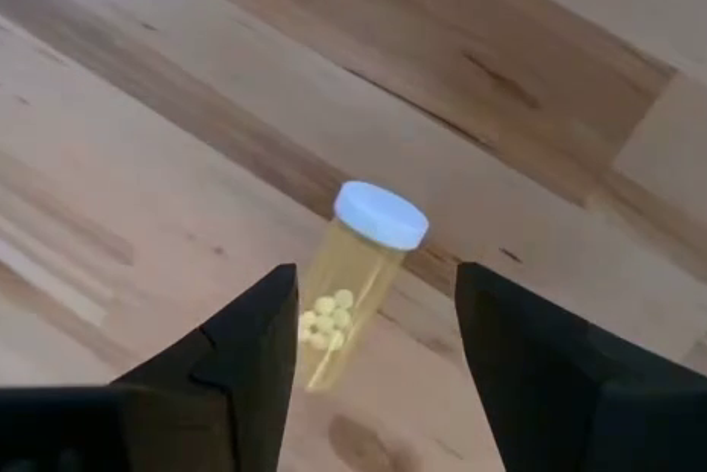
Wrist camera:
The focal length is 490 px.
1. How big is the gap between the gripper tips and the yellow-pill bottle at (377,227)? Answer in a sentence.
It measures 34 millimetres.
